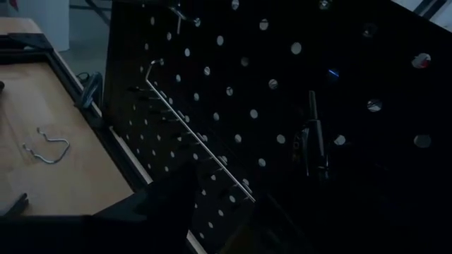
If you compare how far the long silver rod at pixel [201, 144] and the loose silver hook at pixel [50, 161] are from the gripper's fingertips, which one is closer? long silver rod
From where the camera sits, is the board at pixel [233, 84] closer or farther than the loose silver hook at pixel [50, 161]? closer
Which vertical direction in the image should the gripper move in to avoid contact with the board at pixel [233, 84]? down
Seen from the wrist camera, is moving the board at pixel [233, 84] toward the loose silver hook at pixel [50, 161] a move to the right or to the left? left
